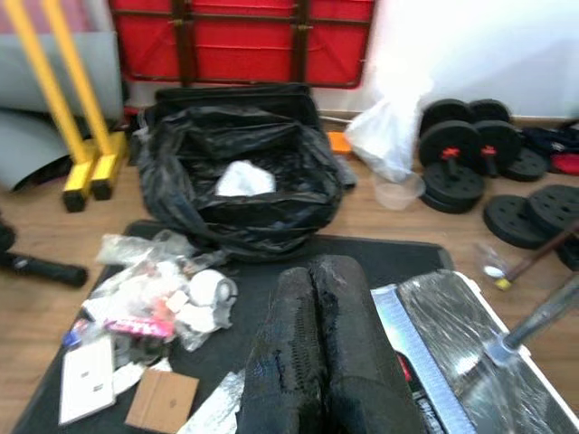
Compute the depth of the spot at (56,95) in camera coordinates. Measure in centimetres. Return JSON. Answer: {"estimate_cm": 101.2}
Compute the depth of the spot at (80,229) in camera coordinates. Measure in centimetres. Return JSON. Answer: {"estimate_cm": 104.6}
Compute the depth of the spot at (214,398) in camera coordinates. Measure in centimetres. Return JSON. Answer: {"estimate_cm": 70.9}
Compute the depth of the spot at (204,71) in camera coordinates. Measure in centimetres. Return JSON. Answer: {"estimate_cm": 126.4}
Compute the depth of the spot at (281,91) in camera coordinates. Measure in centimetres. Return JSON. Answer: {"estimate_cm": 104.1}
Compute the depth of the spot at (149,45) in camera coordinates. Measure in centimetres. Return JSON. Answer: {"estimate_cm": 120.2}
